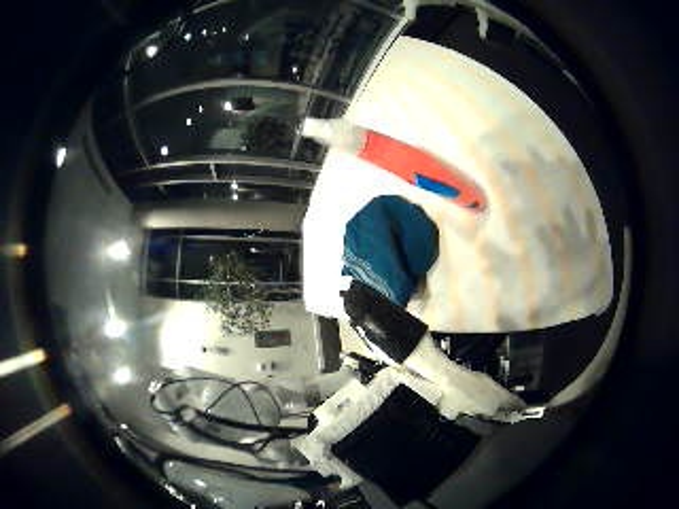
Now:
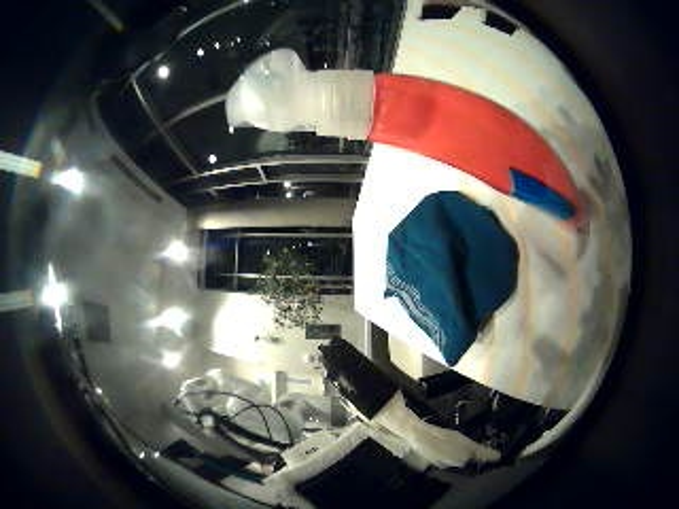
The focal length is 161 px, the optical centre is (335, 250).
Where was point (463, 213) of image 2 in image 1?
[399, 208]
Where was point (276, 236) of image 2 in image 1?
[221, 239]
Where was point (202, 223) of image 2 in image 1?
[147, 222]
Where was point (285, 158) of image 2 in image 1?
[236, 157]
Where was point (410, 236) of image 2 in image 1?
[362, 224]
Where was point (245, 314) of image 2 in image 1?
[190, 324]
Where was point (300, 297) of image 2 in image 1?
[248, 303]
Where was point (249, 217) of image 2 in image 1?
[194, 217]
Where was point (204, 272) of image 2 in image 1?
[146, 277]
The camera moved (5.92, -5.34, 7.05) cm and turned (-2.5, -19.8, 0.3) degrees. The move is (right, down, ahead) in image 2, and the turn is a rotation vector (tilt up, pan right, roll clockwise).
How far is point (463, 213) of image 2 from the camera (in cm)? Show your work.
In image 1: (399, 208)
Lens distortion: too large to triangulate
Depth by eye ≈ 20.3 cm
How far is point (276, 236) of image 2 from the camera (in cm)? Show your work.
In image 1: (221, 239)
Lens distortion: too large to triangulate
Depth by eye ≈ 392.0 cm
